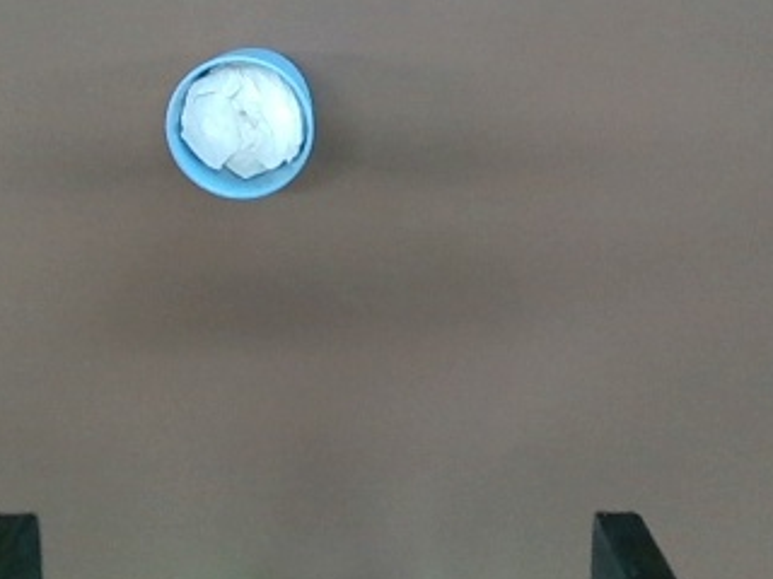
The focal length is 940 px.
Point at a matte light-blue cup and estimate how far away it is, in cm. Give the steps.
Position in the image: (223, 182)
Edges: (167, 124), (312, 124)
Span in the image = 312 - 167 = 145 px
Physical span ≈ 8.0 cm
Depth = focal length × physical span / span in the image = 940 × 8.0 / 145 = 51.9 cm
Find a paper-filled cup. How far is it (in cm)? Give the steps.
Position in the image: (240, 114)
Edges: (167, 124), (312, 124)
Span in the image = 312 - 167 = 145 px
Physical span ≈ 8.0 cm
Depth = focal length × physical span / span in the image = 940 × 8.0 / 145 = 51.9 cm
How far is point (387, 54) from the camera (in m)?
0.598
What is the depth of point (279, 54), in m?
0.584
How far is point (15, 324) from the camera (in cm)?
64.6
